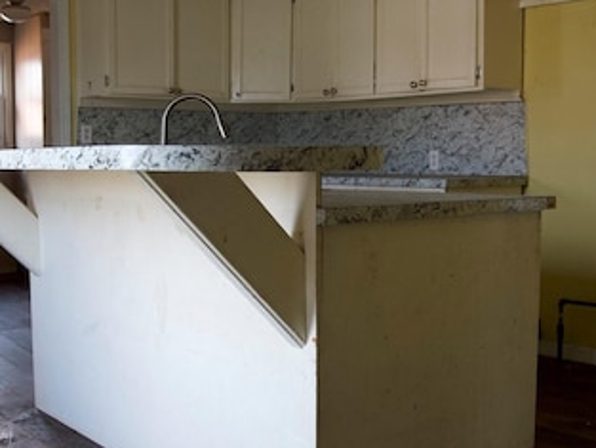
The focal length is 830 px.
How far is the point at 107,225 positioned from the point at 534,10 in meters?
2.65

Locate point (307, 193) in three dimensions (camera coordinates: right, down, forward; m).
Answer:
(0.02, -0.07, 1.94)

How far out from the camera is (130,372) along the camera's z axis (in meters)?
2.69

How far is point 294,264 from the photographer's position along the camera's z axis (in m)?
1.94

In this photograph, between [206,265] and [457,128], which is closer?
[206,265]

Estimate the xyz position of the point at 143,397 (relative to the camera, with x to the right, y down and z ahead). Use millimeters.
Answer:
(-489, 551, 2627)

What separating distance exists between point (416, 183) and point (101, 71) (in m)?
2.09

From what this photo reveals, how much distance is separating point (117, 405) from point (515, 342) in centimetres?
132

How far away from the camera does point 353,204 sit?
202 centimetres

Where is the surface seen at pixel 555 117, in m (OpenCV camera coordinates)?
(1.31, -0.54, 4.21)

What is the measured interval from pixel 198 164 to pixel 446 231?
989 millimetres

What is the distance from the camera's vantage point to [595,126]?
4036 millimetres

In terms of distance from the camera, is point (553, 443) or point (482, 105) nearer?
point (553, 443)

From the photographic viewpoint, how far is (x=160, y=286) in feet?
8.19

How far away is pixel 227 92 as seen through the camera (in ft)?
17.6

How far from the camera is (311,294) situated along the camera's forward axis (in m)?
1.93

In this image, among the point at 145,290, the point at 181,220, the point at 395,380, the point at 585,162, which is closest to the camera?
the point at 181,220

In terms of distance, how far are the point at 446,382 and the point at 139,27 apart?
11.3ft

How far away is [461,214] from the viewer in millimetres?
2253

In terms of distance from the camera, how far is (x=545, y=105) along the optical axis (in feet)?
13.9

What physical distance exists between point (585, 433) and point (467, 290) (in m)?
1.05

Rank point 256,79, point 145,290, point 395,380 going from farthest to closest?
point 256,79 > point 145,290 > point 395,380
